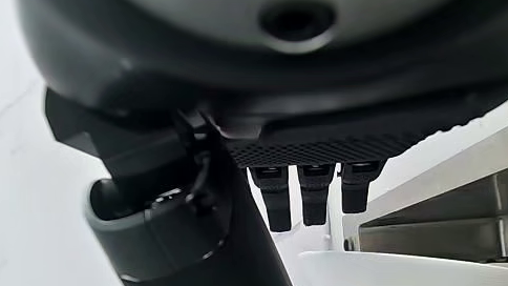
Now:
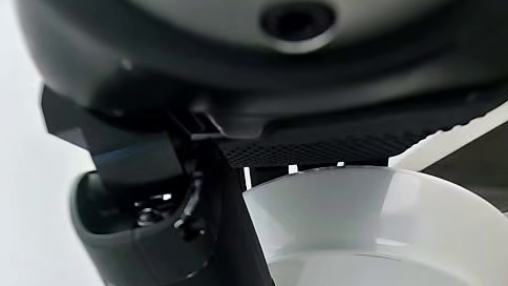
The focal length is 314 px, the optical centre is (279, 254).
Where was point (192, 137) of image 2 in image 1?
on the gripper
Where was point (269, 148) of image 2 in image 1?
on the gripper
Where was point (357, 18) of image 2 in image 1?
on the gripper
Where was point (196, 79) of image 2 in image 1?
on the gripper
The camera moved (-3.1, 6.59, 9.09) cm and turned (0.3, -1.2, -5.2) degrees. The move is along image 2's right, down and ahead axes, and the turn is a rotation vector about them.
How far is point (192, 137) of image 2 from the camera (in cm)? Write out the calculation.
Match in image 1: it moves with the camera, so can't triangulate
Depth by eye ≈ 5.7 cm
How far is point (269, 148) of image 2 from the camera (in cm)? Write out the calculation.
Match in image 1: it moves with the camera, so can't triangulate
Depth by eye ≈ 7.5 cm
